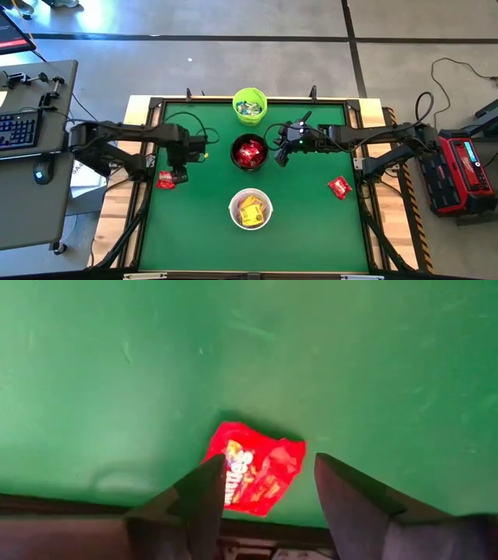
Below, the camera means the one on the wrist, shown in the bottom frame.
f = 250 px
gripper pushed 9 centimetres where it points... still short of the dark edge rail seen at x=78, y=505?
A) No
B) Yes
A) No
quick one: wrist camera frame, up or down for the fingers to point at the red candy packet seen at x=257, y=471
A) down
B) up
A) down
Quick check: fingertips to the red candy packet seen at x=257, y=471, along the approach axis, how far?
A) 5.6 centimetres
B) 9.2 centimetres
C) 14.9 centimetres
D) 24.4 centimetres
A) 5.6 centimetres
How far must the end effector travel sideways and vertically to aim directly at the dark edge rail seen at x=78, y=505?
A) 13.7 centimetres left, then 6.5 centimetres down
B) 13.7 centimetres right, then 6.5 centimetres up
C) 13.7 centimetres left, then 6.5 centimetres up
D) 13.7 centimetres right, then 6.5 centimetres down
A) 13.7 centimetres left, then 6.5 centimetres down
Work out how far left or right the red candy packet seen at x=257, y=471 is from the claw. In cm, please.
0.6 centimetres left
